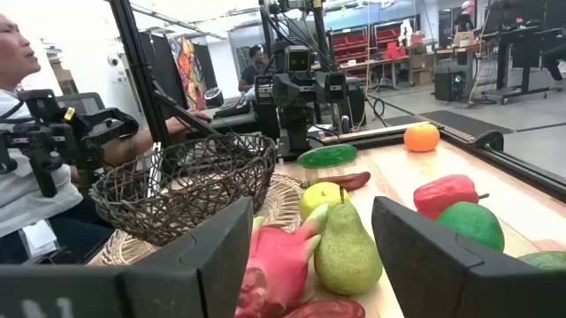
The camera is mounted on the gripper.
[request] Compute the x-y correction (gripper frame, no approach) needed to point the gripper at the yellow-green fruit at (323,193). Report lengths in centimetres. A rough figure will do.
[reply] right: 4 cm and down: 13 cm
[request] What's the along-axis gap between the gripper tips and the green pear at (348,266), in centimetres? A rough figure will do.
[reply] 14 cm
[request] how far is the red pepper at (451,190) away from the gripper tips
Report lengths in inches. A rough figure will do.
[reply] 13 in
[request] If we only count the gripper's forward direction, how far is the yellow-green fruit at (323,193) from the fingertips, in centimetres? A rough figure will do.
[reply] 28 cm
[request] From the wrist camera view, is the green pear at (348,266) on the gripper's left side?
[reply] no
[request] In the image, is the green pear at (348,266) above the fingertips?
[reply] no
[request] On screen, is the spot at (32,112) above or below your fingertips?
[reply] above
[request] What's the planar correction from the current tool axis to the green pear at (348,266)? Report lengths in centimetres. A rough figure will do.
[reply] right: 5 cm and down: 14 cm
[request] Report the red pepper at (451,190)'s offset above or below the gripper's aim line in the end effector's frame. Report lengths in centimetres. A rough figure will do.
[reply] down: 11 cm
